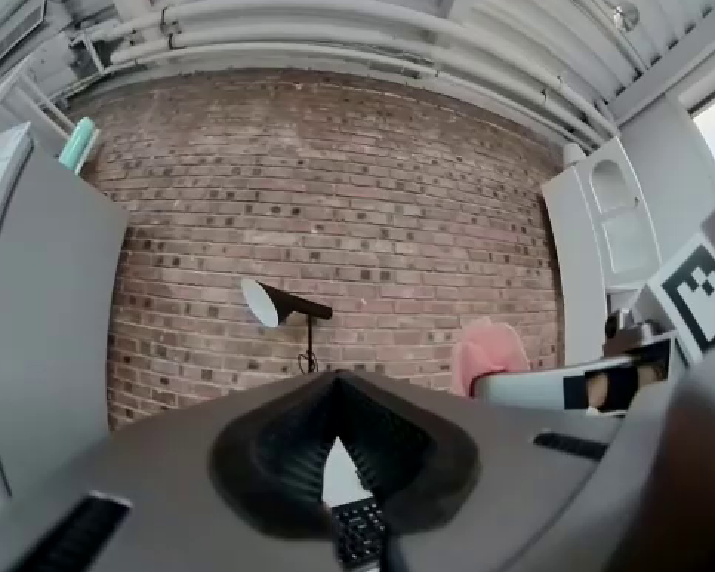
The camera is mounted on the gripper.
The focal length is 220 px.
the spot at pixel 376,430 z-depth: 8.2 cm.
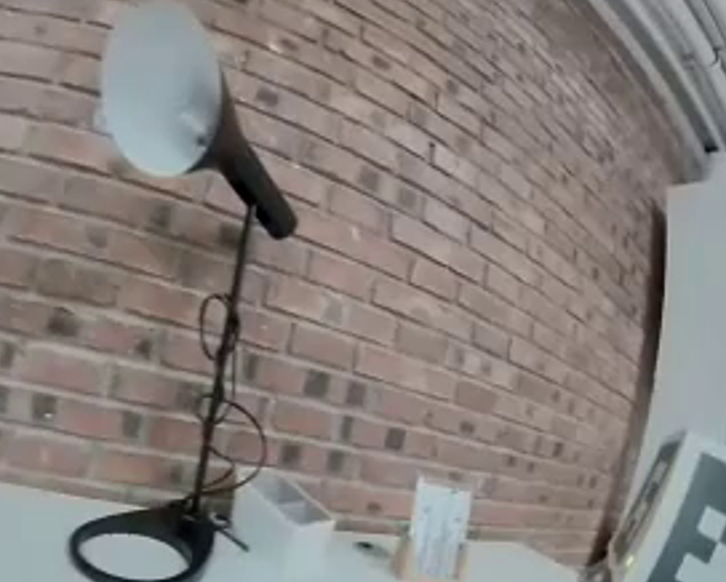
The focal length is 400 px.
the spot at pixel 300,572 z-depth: 38.9 cm.
